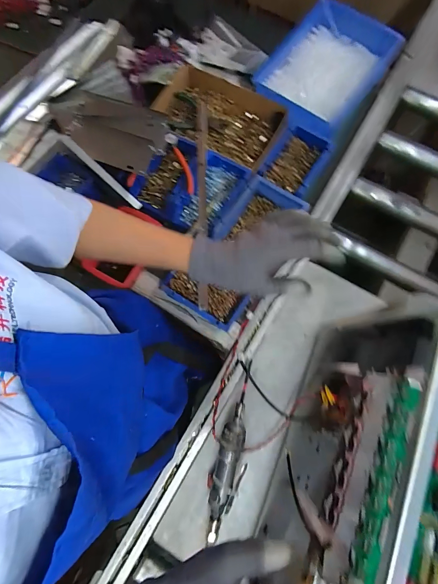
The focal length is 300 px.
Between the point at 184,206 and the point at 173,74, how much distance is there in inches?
12.37

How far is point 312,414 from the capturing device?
1.661 feet

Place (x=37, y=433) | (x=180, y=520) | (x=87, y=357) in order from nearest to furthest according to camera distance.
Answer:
(x=37, y=433), (x=87, y=357), (x=180, y=520)

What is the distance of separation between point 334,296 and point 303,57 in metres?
0.549

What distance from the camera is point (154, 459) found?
425 mm

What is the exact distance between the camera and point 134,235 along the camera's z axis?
36.7 cm

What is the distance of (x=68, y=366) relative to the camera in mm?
235

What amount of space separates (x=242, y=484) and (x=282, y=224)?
0.482 m

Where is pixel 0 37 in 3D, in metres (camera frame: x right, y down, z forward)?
(-0.612, -0.715, 0.821)

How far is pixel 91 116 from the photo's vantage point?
0.575 metres

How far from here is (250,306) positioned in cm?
60.7

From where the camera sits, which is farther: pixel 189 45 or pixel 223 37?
pixel 223 37

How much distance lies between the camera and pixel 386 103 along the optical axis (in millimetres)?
707

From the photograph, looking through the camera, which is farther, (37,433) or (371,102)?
(371,102)

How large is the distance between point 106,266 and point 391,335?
1.667 ft

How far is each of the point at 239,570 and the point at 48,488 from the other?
0.529 feet

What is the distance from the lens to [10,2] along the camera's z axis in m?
0.838

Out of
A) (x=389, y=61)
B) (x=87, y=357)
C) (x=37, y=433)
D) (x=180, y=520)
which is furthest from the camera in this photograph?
(x=389, y=61)

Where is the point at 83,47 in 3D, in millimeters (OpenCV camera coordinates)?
(-324, -586, 704)

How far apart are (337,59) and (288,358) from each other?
686 mm

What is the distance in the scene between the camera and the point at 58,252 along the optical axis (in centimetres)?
31.8

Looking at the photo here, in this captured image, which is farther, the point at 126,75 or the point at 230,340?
the point at 126,75

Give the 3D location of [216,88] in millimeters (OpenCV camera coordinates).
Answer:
(-6, -455, 663)
